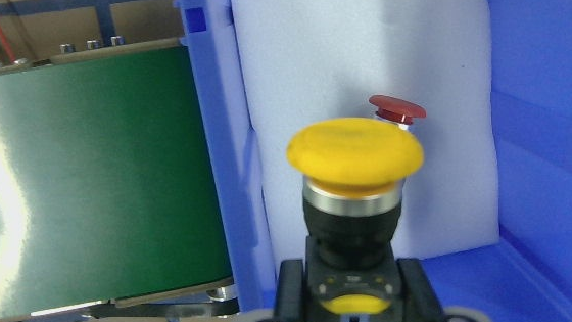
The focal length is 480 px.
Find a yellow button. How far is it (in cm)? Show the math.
Position in the image: (361, 152)
Edge pixels: (287, 154), (422, 151)
Size in the image = sqrt((422 - 287)^2 + (154 - 151)^2) = 135 px
True size ≈ 4.1 cm
Distance from the camera = focal length * true size / size in the image = 480 * 4.1 / 135 = 14.6 cm
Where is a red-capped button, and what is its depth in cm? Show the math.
Position in the image: (397, 110)
Edge pixels: (372, 104), (424, 117)
Size in the image = sqrt((424 - 372)^2 + (117 - 104)^2) = 54 px
True size ≈ 3.5 cm
Distance from the camera = focal length * true size / size in the image = 480 * 3.5 / 54 = 31.1 cm
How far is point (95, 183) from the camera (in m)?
0.282
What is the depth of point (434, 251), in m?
0.362
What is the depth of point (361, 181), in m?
0.135
